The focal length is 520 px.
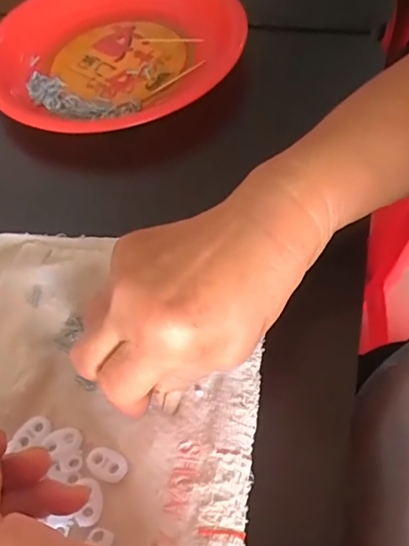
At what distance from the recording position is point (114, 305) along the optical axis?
0.226 m

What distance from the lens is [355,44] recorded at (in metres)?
0.468

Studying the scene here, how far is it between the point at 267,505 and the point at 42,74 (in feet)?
1.750

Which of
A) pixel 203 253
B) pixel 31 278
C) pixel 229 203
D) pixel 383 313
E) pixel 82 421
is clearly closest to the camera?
pixel 203 253

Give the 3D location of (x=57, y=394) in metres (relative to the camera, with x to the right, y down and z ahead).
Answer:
(-0.084, 0.069, 0.292)

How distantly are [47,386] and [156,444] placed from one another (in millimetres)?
73

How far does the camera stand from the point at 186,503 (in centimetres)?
24.9

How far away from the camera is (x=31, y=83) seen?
46.5 centimetres

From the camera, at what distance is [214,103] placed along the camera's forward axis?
1.463 feet

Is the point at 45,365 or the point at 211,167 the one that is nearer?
the point at 45,365

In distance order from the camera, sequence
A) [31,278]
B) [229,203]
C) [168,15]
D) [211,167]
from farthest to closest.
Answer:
[168,15] → [211,167] → [31,278] → [229,203]

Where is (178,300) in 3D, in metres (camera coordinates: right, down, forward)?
(-0.011, 0.011, 0.215)

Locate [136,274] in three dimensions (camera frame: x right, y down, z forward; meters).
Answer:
(-0.030, 0.001, 0.226)

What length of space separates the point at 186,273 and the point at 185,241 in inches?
0.80

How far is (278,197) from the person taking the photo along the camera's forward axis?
24.2 cm

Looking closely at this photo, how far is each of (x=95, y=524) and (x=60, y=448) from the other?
42 mm

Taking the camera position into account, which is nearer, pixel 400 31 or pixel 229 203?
pixel 229 203

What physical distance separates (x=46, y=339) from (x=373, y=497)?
213 millimetres

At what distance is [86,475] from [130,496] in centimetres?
2.6

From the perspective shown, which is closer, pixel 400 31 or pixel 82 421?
pixel 82 421

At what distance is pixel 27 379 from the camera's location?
291mm

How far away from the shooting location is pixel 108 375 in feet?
0.775

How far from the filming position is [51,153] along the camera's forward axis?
17.40 inches
